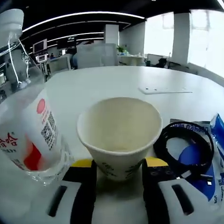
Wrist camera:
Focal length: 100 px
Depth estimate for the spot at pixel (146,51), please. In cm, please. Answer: 351.9
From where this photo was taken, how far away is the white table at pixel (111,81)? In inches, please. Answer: 16.6
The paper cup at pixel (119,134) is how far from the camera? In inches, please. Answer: 4.6
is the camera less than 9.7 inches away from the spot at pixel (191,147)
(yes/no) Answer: yes
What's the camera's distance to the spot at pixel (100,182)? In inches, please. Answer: 4.1
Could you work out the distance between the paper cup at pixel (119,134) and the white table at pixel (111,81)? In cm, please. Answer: 34.4
